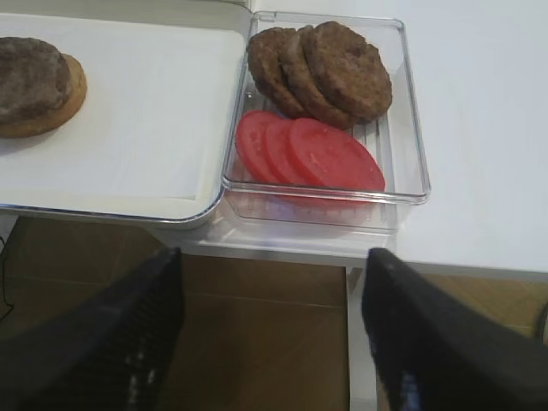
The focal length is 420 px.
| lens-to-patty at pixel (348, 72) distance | 33.1 cm |
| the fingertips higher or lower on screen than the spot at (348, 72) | lower |
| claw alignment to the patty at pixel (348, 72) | 5.9 cm right / 3.5 cm up |
